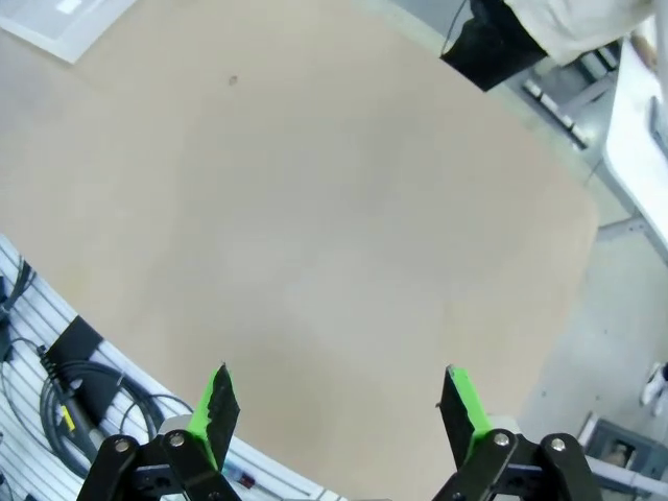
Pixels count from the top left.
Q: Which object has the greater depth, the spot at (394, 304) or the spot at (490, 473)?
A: The spot at (394, 304)
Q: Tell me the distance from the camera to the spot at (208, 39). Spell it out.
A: Forty-four centimetres
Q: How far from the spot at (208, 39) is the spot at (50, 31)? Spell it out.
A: Twenty-nine centimetres
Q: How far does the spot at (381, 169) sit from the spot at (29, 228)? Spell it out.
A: Forty-seven centimetres
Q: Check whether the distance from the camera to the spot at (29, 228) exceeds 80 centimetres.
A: No
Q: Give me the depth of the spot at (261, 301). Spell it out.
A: Forty-two centimetres
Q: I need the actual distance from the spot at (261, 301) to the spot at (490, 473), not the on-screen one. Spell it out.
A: Thirty-seven centimetres
